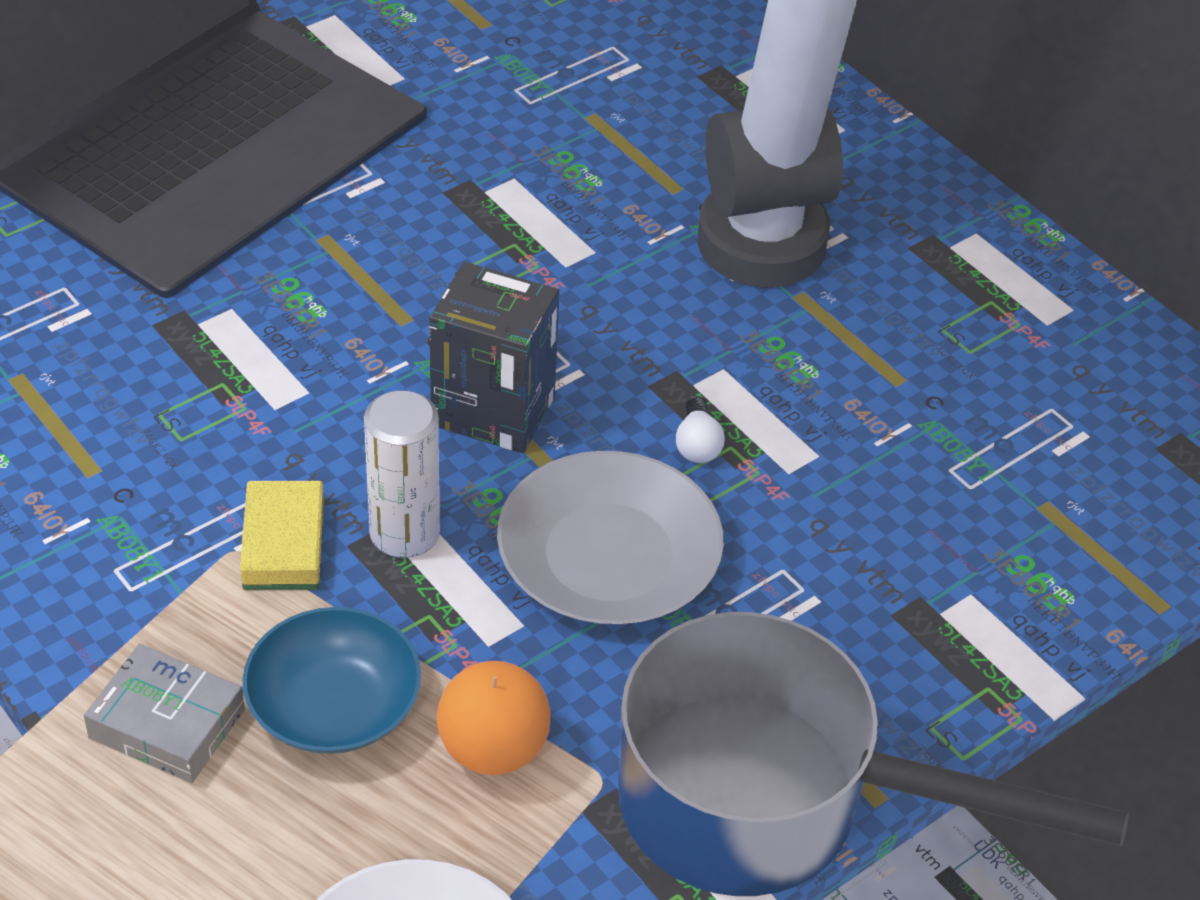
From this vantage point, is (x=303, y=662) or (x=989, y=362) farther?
(x=989, y=362)

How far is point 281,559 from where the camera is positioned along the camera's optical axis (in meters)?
1.60

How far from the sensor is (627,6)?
2.13m

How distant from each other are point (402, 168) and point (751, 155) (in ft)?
1.13

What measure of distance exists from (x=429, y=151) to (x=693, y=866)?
783 millimetres

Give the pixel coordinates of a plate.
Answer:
(610, 537)

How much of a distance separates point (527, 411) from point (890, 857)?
98.7 cm

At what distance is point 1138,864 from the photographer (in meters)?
2.27

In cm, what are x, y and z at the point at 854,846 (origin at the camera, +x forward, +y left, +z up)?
(149.1, -17.4, -27.1)

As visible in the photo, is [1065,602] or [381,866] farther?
[1065,602]

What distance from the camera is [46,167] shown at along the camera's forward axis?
190.7 cm

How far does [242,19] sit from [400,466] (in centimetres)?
68.0

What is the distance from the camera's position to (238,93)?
198.8 centimetres

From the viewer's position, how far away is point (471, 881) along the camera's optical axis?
1433 millimetres

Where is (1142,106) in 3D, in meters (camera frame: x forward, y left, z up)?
(1.788, -0.445, 0.282)

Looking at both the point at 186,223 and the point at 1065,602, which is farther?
the point at 186,223

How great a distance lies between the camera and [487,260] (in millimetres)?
1871

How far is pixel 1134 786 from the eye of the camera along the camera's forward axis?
2.22m

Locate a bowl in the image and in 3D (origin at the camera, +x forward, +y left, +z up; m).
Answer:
(331, 679), at (1.560, 0.192, -0.164)
